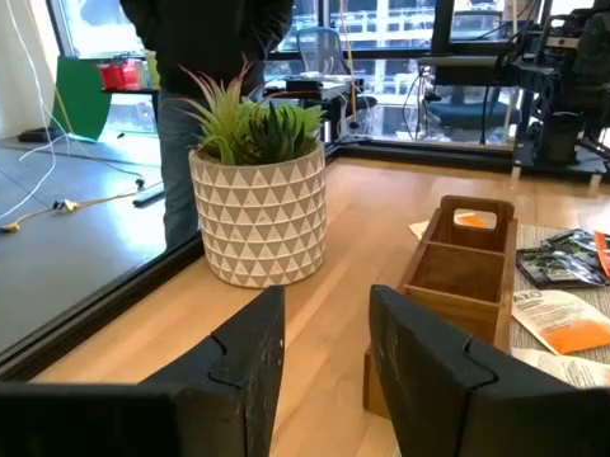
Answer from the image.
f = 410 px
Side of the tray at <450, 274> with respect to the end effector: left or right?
I'd say right.
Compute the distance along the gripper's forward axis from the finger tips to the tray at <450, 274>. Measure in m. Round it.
0.22 meters from the fingertips.
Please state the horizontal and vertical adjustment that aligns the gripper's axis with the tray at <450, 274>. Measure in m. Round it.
Go 0.12 meters right and 0.10 meters down.
